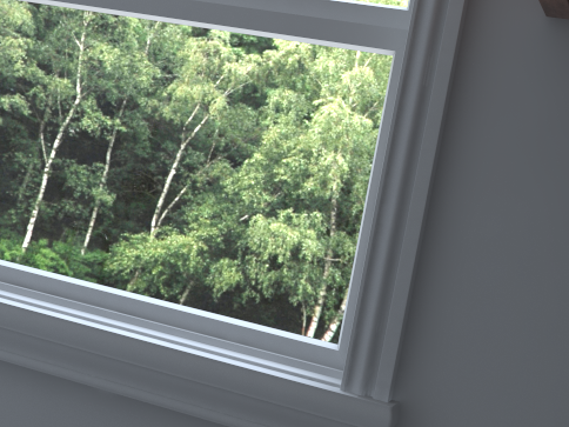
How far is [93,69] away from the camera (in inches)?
550

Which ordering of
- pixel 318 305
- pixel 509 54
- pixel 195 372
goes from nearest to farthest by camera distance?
pixel 509 54 → pixel 195 372 → pixel 318 305

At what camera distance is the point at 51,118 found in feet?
45.4

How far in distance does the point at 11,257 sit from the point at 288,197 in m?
3.73

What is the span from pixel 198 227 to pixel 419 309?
489 inches

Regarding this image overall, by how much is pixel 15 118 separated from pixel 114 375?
12.7m

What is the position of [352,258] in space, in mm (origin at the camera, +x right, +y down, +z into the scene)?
(886, 584, 13764)

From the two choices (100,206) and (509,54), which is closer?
(509,54)

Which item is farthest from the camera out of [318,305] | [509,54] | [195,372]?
[318,305]

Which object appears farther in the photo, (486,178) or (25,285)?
(25,285)

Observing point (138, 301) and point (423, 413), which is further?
point (138, 301)

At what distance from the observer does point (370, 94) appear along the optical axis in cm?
1403

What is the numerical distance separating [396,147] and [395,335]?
270 millimetres

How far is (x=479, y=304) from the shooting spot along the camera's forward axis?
4.89 ft

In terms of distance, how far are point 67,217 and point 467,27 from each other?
1265cm

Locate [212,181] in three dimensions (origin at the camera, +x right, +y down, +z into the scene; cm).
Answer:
(-97, -43, 1393)

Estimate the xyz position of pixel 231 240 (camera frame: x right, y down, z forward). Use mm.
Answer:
(-711, 356, 13844)

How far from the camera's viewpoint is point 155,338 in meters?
1.64

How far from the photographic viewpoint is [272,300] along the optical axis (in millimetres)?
13764

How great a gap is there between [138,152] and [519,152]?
41.6 feet

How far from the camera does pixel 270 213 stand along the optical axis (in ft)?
45.6

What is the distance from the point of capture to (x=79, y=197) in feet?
45.2

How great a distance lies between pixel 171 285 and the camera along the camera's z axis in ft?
45.2
